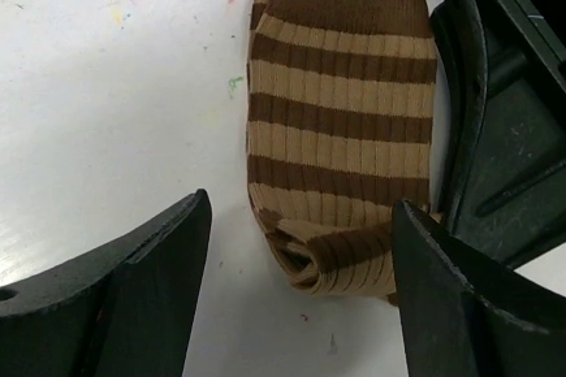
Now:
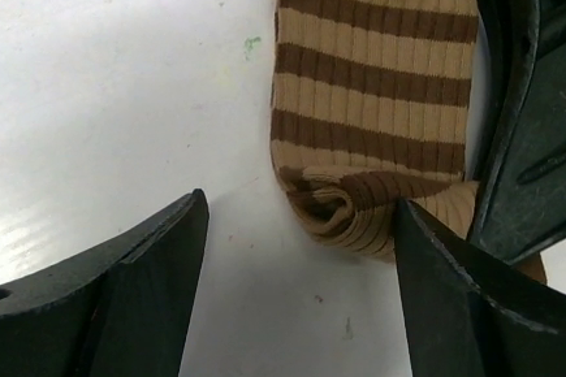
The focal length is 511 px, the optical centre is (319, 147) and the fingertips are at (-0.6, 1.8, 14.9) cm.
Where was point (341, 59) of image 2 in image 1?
[310, 104]
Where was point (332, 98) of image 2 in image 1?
[303, 142]
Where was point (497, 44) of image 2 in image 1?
[454, 82]
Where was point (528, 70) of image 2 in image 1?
[480, 112]
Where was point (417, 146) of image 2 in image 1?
[383, 183]
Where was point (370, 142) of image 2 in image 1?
[339, 181]
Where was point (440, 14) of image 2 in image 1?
[401, 59]
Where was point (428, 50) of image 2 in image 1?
[391, 91]
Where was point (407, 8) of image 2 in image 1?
[370, 54]
